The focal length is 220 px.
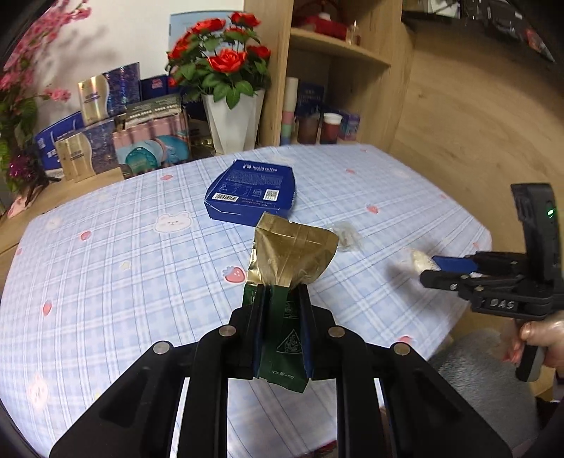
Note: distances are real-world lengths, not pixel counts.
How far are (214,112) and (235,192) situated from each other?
309 millimetres

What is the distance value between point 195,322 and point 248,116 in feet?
1.67

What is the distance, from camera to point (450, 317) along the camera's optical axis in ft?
0.77

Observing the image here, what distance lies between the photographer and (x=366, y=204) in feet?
1.37

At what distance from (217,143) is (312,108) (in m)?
0.50

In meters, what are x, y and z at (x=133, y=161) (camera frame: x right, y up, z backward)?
(-0.371, 0.182, -0.433)

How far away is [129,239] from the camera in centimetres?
29.1

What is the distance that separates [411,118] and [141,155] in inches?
36.33

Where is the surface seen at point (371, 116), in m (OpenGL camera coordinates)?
(0.354, 0.457, -0.703)

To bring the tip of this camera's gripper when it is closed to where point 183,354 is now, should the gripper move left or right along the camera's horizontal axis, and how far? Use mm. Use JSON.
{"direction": "left", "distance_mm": 36}

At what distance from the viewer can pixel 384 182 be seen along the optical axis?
50.4 cm

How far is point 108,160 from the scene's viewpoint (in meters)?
0.50

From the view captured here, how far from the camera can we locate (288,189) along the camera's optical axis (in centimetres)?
35.5

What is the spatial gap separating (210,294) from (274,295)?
6.55 inches

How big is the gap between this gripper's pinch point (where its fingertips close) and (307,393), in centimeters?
12.9

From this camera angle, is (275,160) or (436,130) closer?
(275,160)

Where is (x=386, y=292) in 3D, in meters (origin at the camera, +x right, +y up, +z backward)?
(0.144, -0.079, -0.264)

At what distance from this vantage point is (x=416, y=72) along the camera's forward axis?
20.87 inches

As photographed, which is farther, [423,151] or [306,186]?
[423,151]

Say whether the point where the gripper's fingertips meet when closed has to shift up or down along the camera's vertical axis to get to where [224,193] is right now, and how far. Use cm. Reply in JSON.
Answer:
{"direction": "up", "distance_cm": 9.8}

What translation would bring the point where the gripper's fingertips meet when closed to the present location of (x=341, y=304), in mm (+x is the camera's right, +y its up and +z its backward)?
(75, -51, -118)

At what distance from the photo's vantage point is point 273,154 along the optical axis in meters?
0.55

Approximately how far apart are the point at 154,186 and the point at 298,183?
0.31 meters

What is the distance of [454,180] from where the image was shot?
1.875ft

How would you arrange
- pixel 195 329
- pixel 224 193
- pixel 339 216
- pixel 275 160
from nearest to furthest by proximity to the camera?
1. pixel 195 329
2. pixel 224 193
3. pixel 339 216
4. pixel 275 160

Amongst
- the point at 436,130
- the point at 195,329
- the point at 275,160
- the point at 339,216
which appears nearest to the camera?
the point at 195,329

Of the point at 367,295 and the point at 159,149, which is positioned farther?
the point at 159,149
